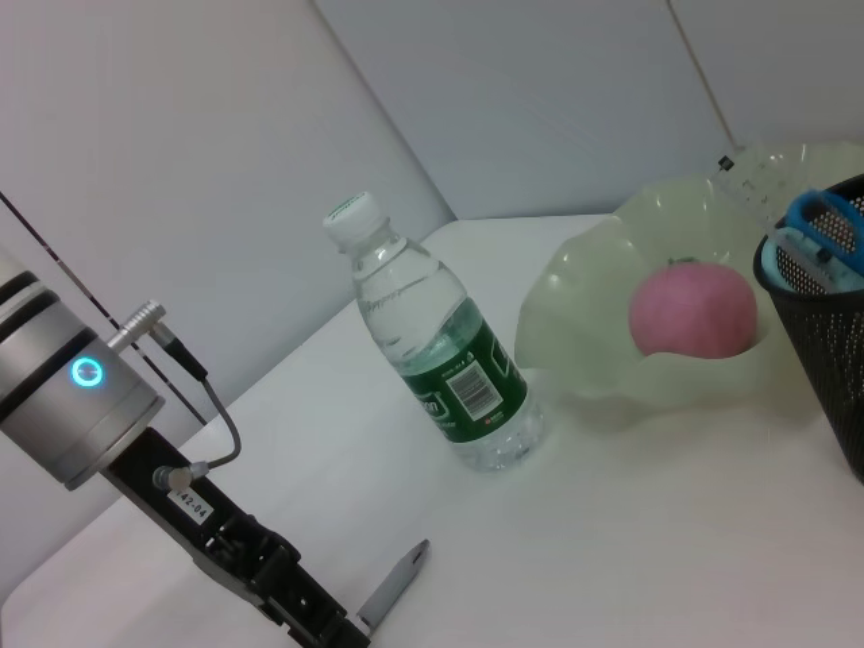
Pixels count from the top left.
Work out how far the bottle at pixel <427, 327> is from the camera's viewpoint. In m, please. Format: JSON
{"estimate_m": 0.442}
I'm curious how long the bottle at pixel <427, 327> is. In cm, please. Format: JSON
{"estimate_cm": 17.8}
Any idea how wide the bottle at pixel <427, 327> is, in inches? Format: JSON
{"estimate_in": 2.3}
